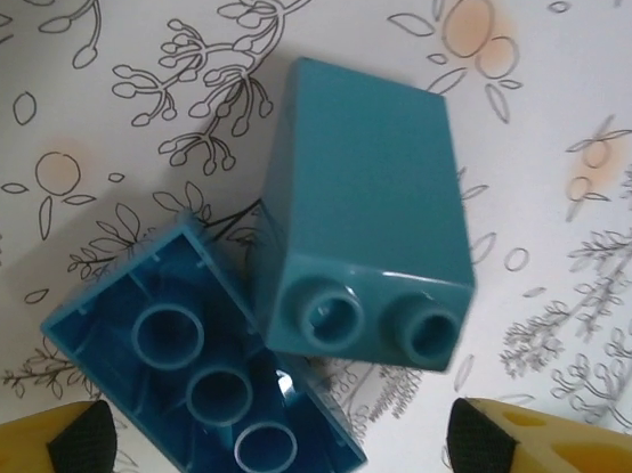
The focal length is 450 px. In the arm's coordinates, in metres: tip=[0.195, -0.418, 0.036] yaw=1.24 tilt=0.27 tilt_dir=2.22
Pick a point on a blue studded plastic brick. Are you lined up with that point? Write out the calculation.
Blue studded plastic brick: pixel (238, 413)
Where the gripper would land: (280, 419)
Error right in the picture ~ -0.008 m
Error up in the picture ~ 0.006 m
Picture right, in the arm's axes = (cos(yaw), sin(yaw)) = (cos(1.24), sin(1.24)) = (0.325, 0.946)
Picture up, in the arm's axes = (-sin(yaw), cos(yaw)) = (-0.946, 0.325)
Move = error right * picture right + error up * picture up = -0.008 * (0.325, 0.946) + 0.006 * (-0.946, 0.325) = (-0.008, -0.006) m
New position = tip + move = (0.195, -0.418) + (-0.008, -0.006) = (0.187, -0.424) m
Length of the move = sqrt((-0.008)**2 + (-0.006)**2) = 0.010 m
Lined up (within 0.02 m)? 0.010 < 0.02, so yes
